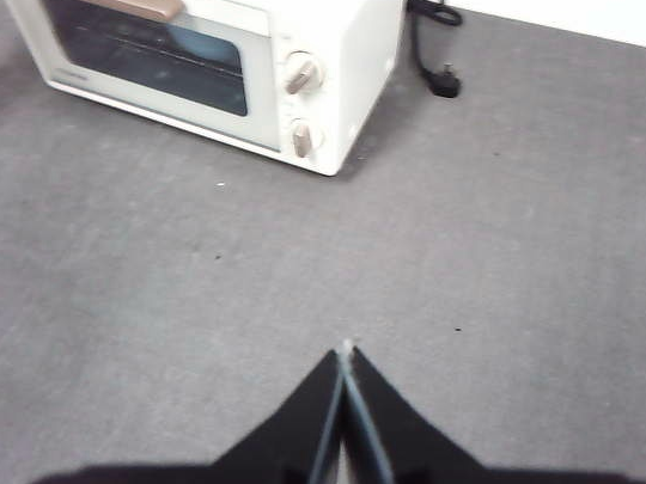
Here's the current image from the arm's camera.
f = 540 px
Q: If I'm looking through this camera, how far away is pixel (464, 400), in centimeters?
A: About 46.4 cm
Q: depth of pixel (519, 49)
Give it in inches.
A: About 30.0 in
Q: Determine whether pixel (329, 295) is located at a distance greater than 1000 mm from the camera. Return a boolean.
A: False
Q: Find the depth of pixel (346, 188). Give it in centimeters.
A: About 60.6 cm
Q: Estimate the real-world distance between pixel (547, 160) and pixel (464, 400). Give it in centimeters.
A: About 32.5 cm
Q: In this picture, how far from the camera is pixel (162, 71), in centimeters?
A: About 56.8 cm
